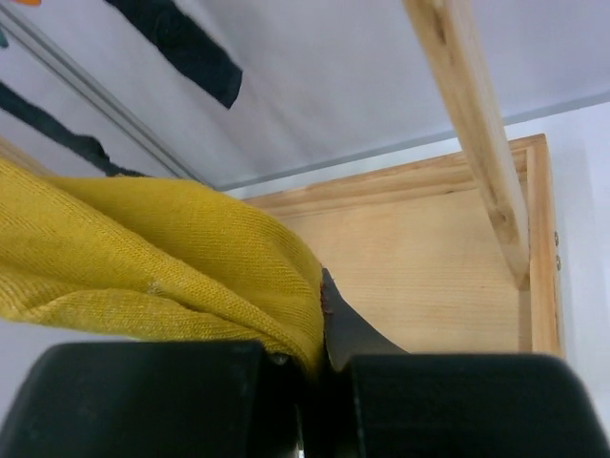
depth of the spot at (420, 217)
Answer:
435 millimeters or so.
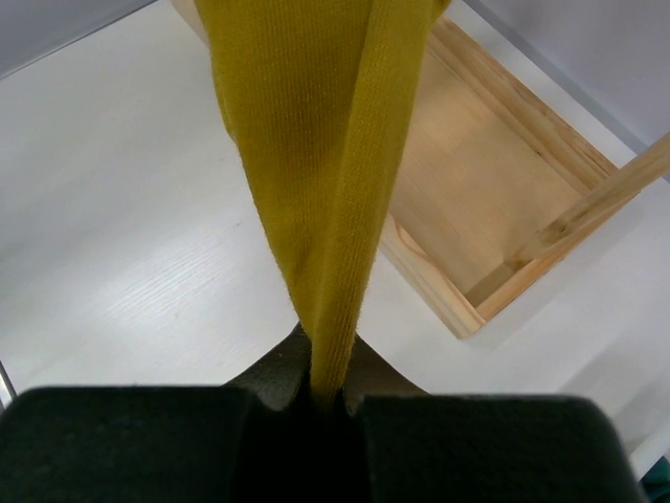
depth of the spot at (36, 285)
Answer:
432 millimeters or so.
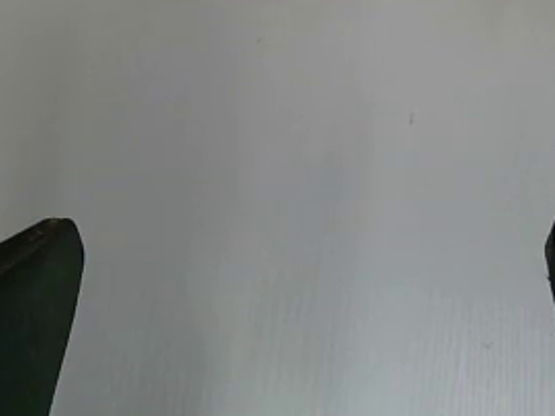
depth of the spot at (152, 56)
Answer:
383 millimeters or so.
